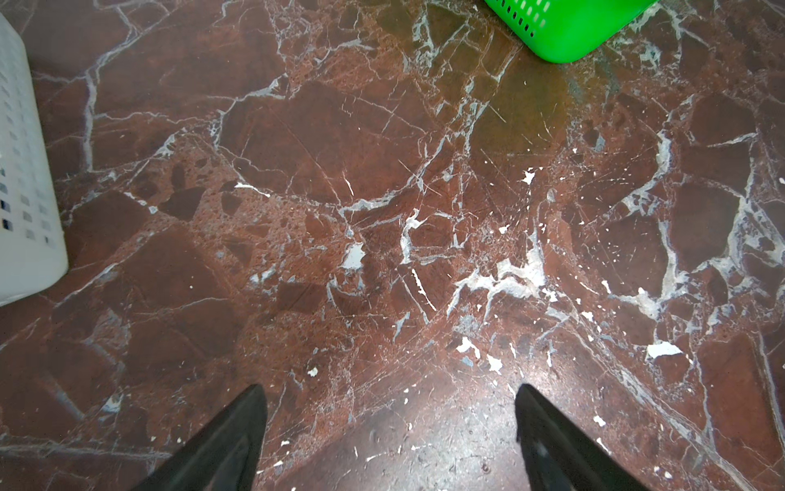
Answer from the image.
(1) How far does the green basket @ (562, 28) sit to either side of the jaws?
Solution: right by 13.8 centimetres
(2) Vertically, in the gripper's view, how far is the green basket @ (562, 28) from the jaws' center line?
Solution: up by 13.2 centimetres
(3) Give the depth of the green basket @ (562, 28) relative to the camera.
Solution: roughly 21.6 centimetres
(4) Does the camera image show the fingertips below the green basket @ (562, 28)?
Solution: yes
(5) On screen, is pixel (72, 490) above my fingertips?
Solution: no
